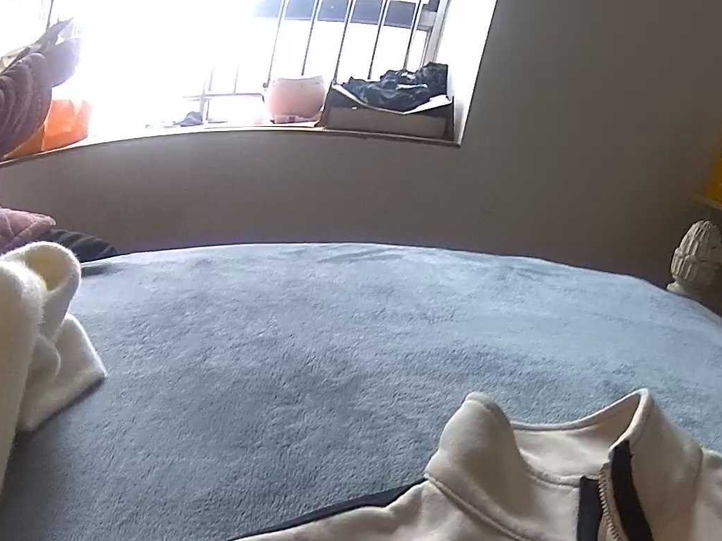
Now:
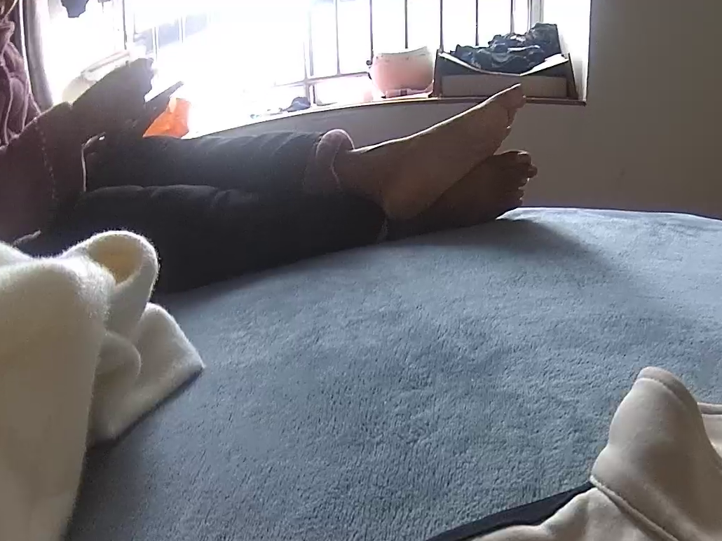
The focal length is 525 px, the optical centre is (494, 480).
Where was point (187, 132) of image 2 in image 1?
[86, 137]
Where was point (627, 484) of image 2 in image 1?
[451, 478]
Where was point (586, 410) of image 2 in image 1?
[425, 426]
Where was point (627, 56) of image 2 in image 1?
[508, 103]
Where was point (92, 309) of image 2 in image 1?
[30, 311]
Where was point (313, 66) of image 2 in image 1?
[212, 82]
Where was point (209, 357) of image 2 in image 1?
[111, 367]
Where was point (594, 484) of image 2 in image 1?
[426, 478]
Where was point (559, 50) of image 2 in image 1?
[444, 91]
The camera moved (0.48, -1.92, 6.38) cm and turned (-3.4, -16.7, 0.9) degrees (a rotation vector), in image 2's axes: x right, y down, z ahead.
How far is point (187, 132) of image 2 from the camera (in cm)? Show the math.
Same point in image 1: (86, 137)
Lens distortion: too large to triangulate
Depth by eye ≈ 105.8 cm
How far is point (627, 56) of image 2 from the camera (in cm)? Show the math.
Same point in image 1: (508, 103)
Lens distortion: too large to triangulate
Depth by eye ≈ 91.7 cm
